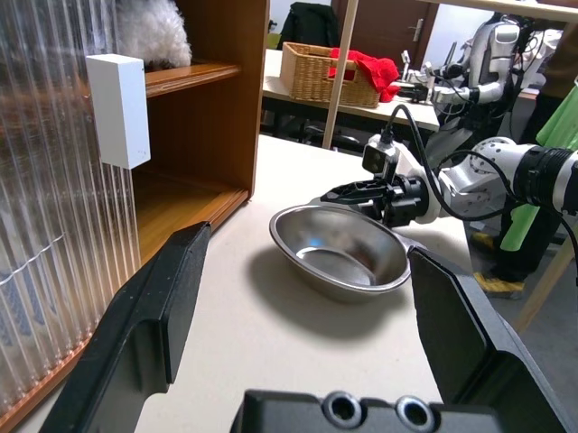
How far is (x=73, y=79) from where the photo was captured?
0.583ft

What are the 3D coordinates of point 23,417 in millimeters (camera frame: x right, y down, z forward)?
(-161, 121, 214)

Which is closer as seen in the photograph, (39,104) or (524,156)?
(39,104)

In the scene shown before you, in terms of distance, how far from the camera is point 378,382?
0.905 ft

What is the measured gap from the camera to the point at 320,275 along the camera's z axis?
1.028ft

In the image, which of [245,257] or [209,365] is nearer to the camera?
[209,365]

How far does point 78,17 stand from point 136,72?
0.113ft

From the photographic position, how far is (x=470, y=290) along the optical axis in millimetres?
83

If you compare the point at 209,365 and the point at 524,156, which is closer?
the point at 209,365

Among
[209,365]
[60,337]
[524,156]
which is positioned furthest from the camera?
[524,156]

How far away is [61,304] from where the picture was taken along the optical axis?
20.8 cm

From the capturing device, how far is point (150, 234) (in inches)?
14.86

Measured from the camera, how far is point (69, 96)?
0.178 metres

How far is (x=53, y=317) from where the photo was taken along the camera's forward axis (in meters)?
0.205

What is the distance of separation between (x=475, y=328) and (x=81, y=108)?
0.668 feet

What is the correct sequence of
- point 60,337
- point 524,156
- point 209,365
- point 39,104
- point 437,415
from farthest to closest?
point 524,156 → point 209,365 → point 60,337 → point 39,104 → point 437,415

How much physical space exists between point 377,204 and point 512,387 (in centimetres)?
37.0

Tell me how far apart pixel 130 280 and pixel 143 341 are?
0.046ft

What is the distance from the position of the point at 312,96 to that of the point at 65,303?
1231 mm

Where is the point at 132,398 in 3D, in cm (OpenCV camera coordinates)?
(-3.1, 3.6, 6.9)

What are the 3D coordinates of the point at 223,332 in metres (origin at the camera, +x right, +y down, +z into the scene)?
(-0.055, 0.097, 0.302)

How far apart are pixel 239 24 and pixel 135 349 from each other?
1.267 ft

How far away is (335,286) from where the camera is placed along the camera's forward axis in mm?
323
